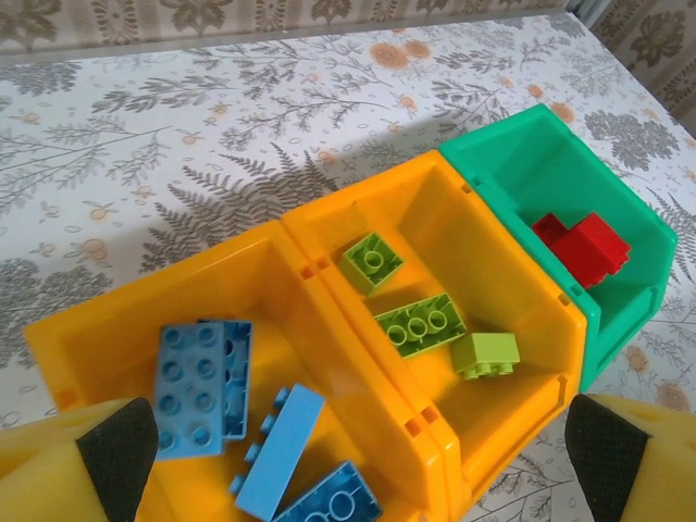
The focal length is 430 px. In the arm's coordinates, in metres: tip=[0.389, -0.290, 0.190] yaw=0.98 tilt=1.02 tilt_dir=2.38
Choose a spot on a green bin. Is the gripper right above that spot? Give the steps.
Green bin: at (522, 152)
Where the gripper would land: (287, 471)
Offset right in the image ~ 0.175 m
Offset up in the image ~ 0.239 m
Image right, in the arm's axes = (cos(yaw), sin(yaw)) = (cos(0.98), sin(0.98)) = (0.557, 0.830)
Image up, in the arm's axes = (-sin(yaw), cos(yaw)) = (-0.830, 0.557)
Move = offset right * image right + offset up * image up = 0.175 * (0.557, 0.830) + 0.239 * (-0.830, 0.557) = (-0.101, 0.278) m
New position = tip + move = (0.389, -0.290) + (-0.101, 0.278) = (0.288, -0.012) m
Distance to move = sqrt((-0.101)**2 + 0.278**2) = 0.296 m
Lined up (within 0.02 m)? 0.296 >= 0.02, so no
